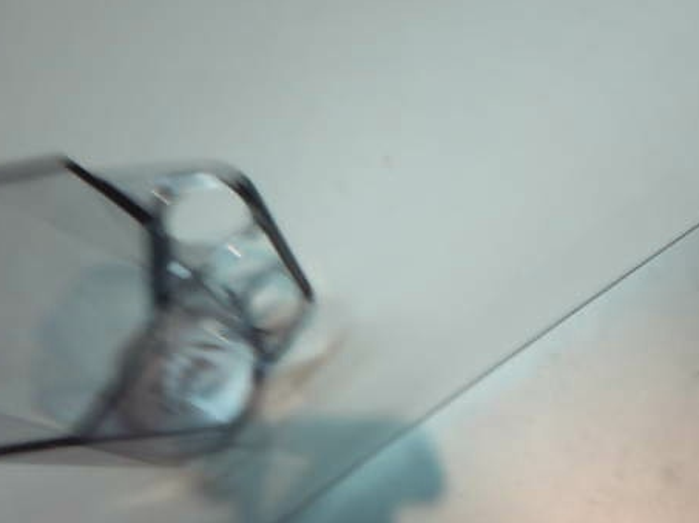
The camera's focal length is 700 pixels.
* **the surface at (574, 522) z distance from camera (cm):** 21.5
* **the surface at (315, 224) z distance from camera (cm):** 29.0
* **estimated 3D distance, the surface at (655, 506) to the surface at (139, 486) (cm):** 18.7
